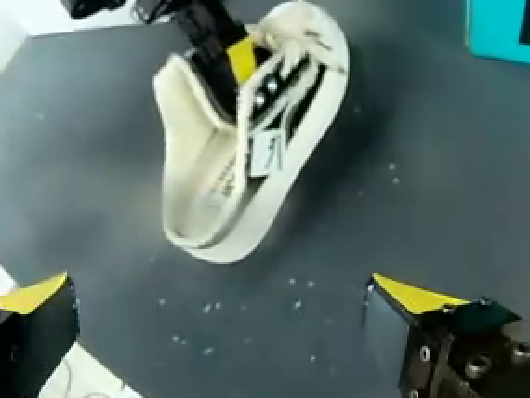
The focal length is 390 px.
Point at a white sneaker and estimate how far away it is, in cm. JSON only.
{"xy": [224, 224], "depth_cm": 27.9}
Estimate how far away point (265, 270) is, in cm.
30.3
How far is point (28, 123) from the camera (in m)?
0.556
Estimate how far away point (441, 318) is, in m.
0.070
